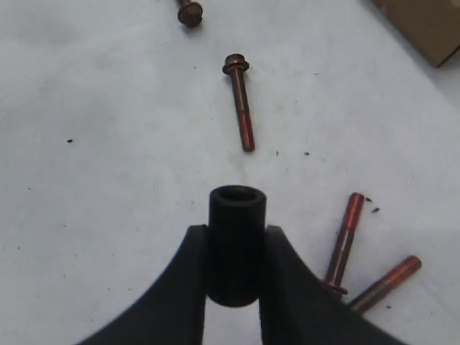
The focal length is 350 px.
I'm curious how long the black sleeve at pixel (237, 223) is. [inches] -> 1.5 inches
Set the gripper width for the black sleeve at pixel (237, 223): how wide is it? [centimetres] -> 1.8 centimetres
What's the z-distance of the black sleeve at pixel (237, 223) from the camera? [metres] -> 0.106 metres
